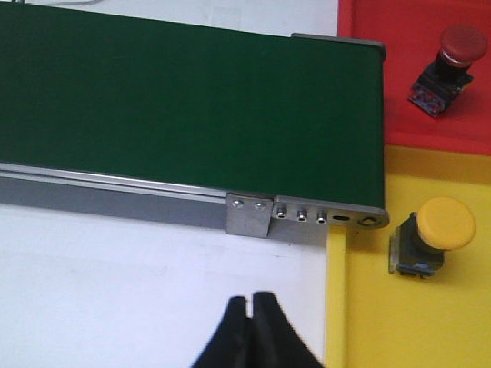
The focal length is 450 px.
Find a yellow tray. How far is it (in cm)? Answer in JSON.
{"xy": [439, 352], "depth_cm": 33.2}
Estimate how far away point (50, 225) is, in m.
0.367
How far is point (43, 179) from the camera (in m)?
0.320
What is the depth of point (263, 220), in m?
0.337
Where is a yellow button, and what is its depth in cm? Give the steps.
Pixel: (445, 222)
Opposite edges: (417, 223), (475, 223)
Apparent span = 475 - 417 = 58 px
Real span ≈ 3.7 cm
Depth = focal length * real span / apparent span = 450 * 3.7 / 58 = 28.7 cm
